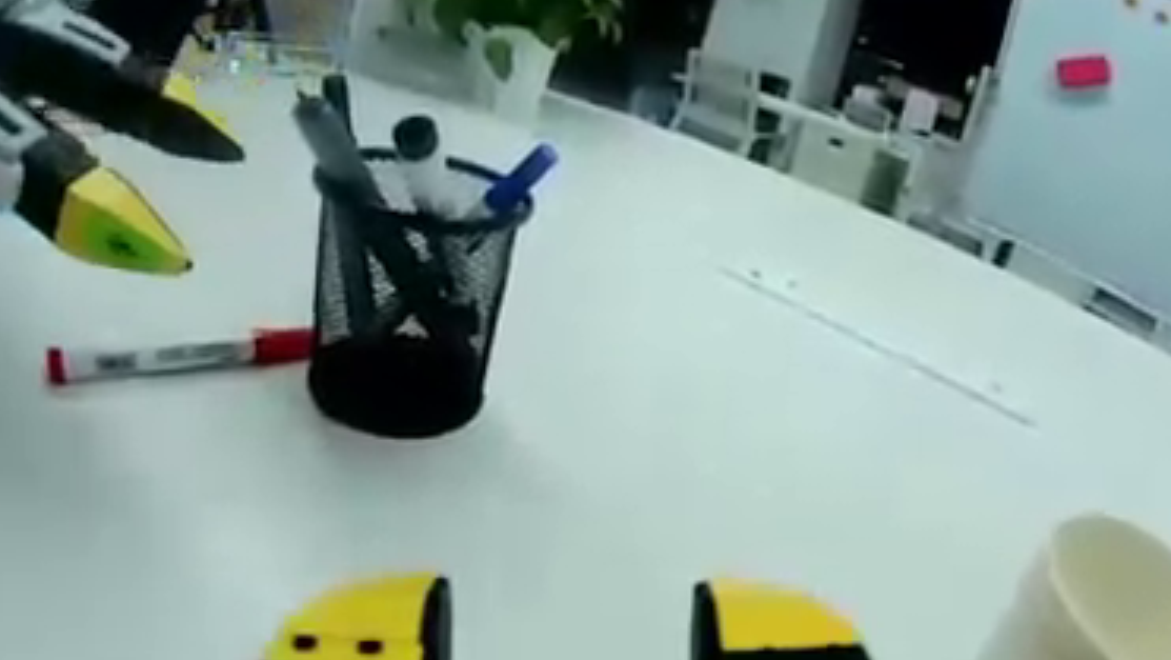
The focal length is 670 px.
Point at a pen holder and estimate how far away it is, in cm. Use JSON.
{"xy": [411, 285], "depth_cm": 23.5}
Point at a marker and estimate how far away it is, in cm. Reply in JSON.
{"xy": [67, 364], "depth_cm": 21.6}
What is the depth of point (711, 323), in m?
0.451
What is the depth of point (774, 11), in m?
5.171
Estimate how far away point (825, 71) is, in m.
5.322
